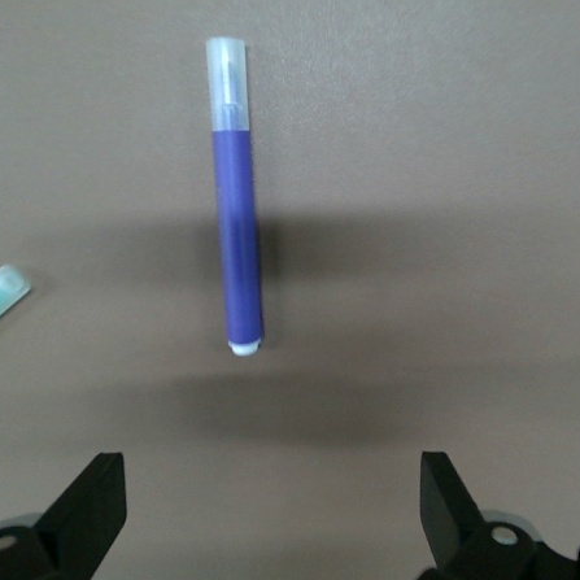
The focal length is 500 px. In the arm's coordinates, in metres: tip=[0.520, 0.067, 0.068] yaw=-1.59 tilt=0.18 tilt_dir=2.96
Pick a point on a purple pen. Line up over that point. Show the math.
Purple pen: pixel (236, 205)
Where the gripper would land: (287, 364)
Gap right in the picture ≈ -0.018 m
Gap up in the picture ≈ 0.076 m
Picture right, in the arm's axes = (cos(yaw), sin(yaw)) = (cos(-1.59), sin(-1.59)) = (-0.019, -1.000)
Picture up, in the arm's axes = (-sin(yaw), cos(yaw)) = (1.000, -0.019)
Move = gap right · picture right + gap up · picture up = -0.018 · (-0.019, -1.000) + 0.076 · (1.000, -0.019) = (0.076, 0.017) m
Target = tip + move = (0.520, 0.067) + (0.076, 0.017) = (0.596, 0.084) m
Distance to move = √(0.076² + 0.017²) = 0.078 m
Already lined up (within 0.02 m)? 0.078 ≥ 0.02, so no
